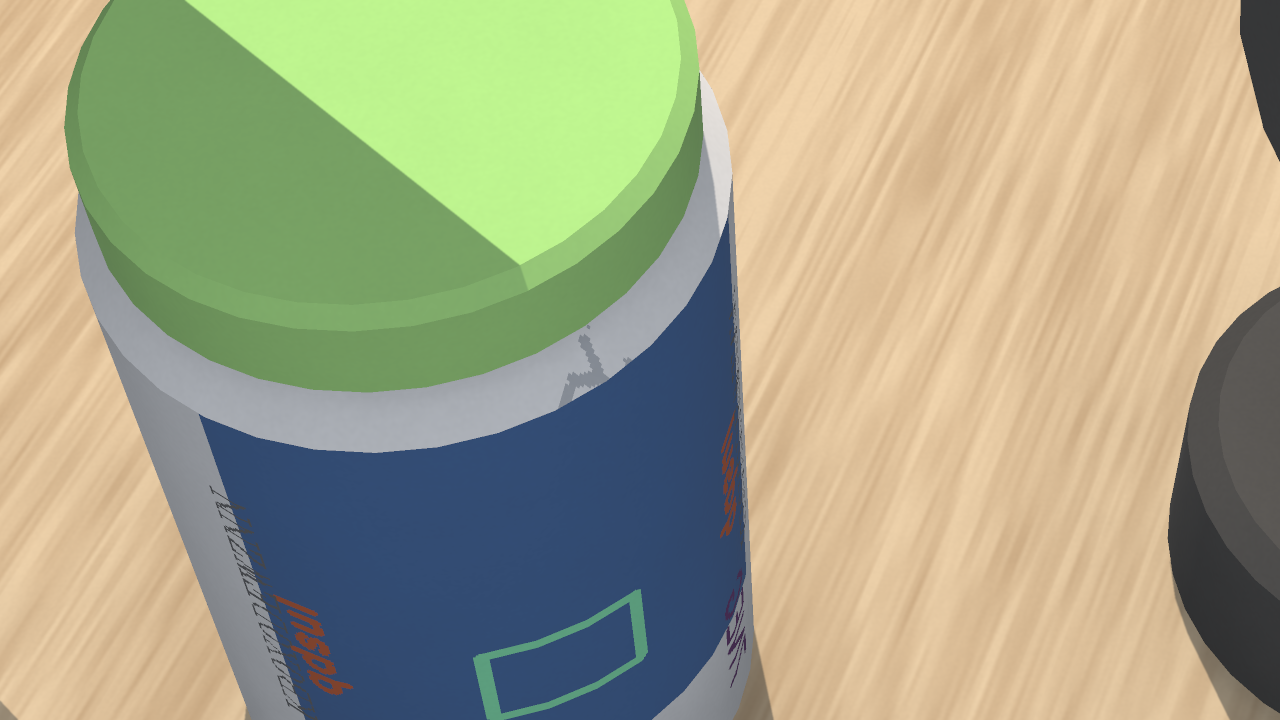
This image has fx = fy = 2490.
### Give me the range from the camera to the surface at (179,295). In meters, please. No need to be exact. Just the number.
0.27

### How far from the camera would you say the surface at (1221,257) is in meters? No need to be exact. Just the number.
0.43

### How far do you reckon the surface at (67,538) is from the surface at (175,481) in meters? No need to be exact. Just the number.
0.11

